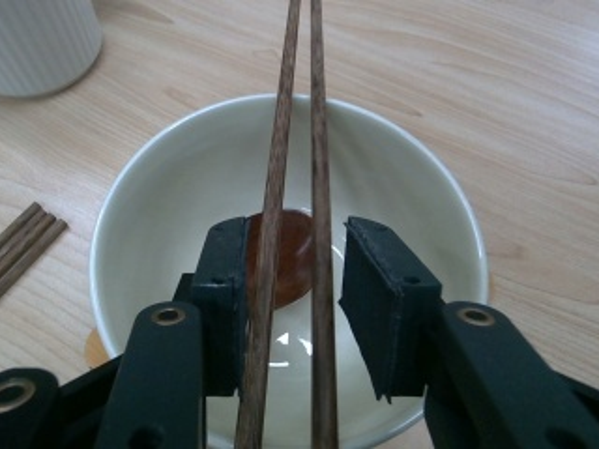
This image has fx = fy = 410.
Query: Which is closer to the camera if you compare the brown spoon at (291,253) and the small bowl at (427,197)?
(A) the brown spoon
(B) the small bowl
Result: B
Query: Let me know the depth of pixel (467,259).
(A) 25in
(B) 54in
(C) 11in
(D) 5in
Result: D
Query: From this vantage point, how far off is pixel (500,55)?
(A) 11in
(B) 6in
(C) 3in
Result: A
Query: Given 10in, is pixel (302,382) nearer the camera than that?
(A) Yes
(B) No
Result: A
